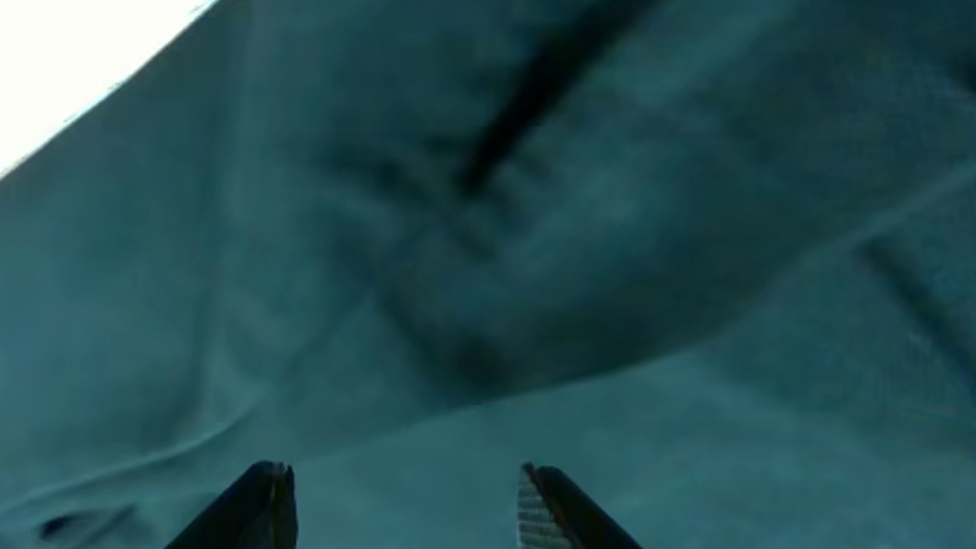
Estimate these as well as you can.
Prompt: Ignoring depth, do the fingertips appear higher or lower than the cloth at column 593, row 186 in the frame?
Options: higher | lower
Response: lower

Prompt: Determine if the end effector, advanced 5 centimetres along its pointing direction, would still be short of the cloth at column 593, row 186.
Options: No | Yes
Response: No

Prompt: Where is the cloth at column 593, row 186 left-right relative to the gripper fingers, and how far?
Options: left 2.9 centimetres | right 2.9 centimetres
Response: right 2.9 centimetres

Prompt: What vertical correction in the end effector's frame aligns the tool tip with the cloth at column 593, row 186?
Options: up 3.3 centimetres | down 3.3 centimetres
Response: up 3.3 centimetres

